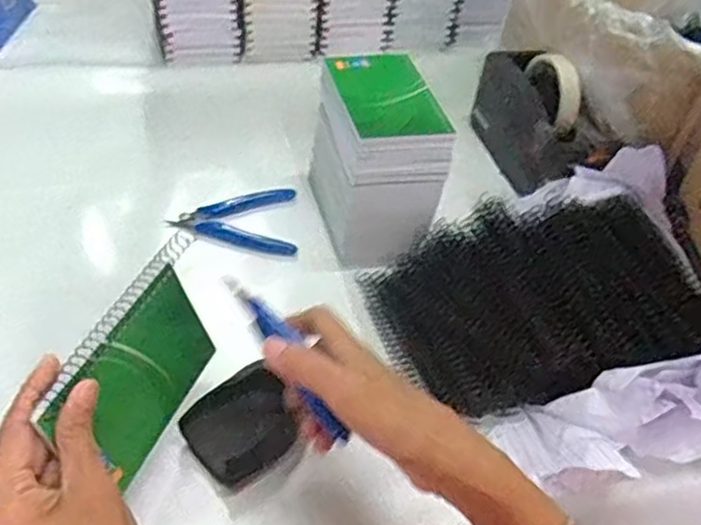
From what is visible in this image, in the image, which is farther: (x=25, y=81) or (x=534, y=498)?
(x=25, y=81)

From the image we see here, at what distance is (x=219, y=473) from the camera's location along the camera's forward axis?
1.493 ft

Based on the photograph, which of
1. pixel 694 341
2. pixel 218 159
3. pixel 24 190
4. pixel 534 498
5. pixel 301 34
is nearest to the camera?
pixel 534 498

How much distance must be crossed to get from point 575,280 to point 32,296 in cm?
43.2

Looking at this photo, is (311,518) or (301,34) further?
(301,34)

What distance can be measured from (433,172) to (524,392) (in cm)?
18.7

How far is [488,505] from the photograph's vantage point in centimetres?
34.5

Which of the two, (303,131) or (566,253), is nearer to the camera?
(566,253)

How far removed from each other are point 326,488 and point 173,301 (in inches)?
6.23

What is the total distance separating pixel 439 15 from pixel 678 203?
40.4 centimetres

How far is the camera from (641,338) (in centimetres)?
51.0

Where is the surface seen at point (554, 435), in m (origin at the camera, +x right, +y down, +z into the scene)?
(0.147, 0.125, 0.496)

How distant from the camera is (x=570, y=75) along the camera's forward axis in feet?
2.193

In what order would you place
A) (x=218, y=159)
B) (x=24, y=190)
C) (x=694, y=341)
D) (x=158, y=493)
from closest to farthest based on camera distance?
1. (x=158, y=493)
2. (x=694, y=341)
3. (x=24, y=190)
4. (x=218, y=159)

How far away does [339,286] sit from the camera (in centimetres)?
59.8

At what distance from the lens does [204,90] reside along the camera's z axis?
31.07 inches

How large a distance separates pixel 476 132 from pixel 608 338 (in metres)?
0.338

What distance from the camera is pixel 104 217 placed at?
24.66 inches

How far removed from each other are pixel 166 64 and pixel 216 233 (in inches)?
11.48

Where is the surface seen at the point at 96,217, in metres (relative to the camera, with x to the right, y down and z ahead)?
(-0.230, -0.041, 0.624)

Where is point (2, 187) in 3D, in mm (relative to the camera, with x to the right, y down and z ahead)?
(-319, -69, 631)

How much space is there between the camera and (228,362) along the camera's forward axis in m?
0.537

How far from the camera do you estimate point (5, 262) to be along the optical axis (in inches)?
22.60
